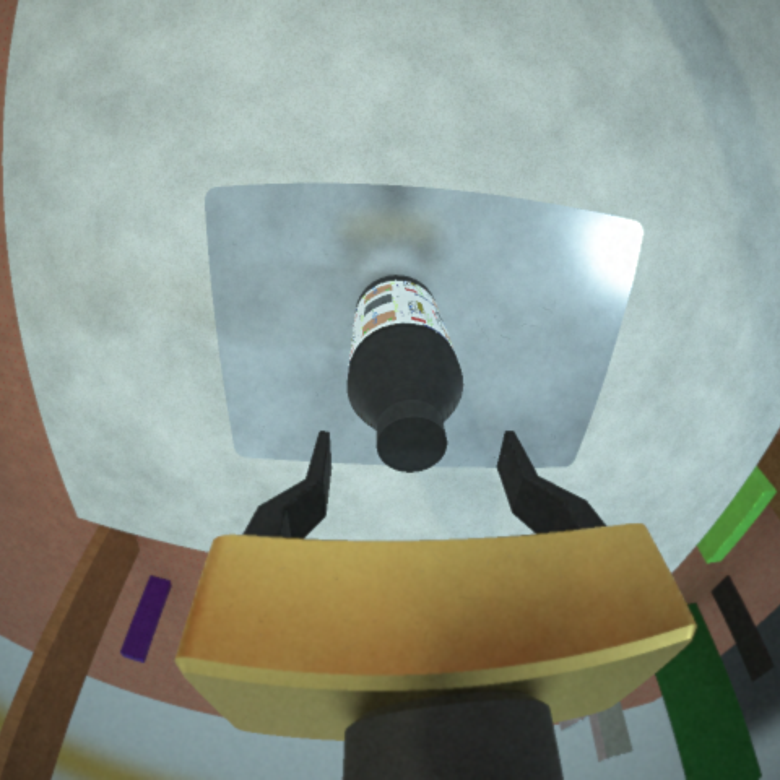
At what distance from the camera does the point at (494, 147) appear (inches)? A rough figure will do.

The point at (494, 147) sits about 9 inches away.

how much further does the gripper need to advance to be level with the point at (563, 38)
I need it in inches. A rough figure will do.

6 inches ahead.

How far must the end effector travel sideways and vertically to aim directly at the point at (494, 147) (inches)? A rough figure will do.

2 inches right and 5 inches up, roughly.

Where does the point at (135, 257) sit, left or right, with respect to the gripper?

My answer: left.

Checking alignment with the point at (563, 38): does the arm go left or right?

I'm going with right.

